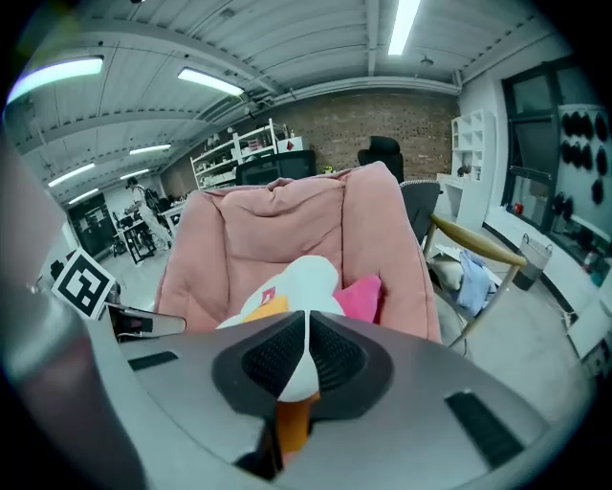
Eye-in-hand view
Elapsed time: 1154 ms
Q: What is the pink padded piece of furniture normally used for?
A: It is used for sitting on.
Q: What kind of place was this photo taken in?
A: an indoor workshop or office space
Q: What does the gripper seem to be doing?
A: gripping a soft white plush item
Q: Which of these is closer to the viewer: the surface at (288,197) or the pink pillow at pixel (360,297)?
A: The pink pillow at pixel (360,297).
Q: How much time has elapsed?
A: 1154 ms
